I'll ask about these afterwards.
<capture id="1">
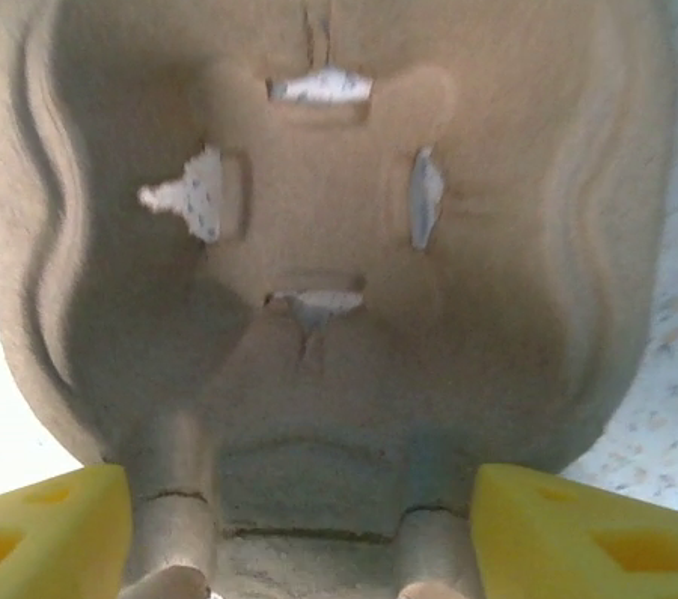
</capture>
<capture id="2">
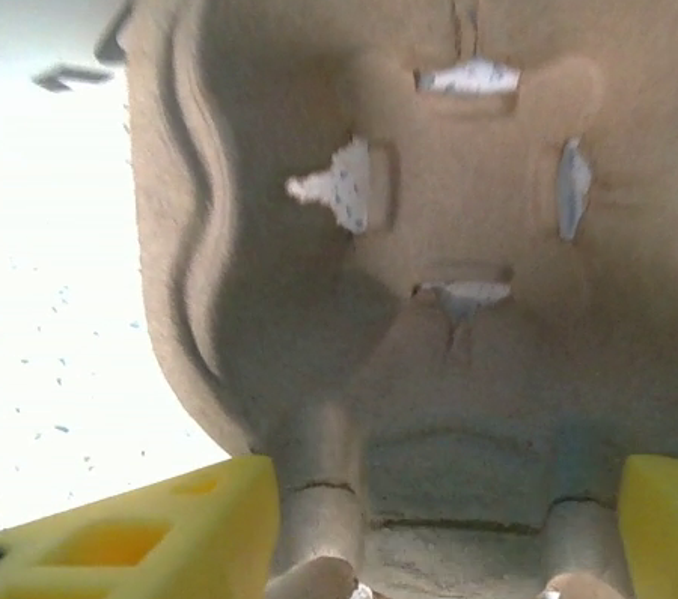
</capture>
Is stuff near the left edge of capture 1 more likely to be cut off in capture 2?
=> no
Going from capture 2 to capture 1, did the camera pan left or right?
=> right
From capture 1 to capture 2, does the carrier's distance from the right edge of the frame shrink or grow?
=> shrink
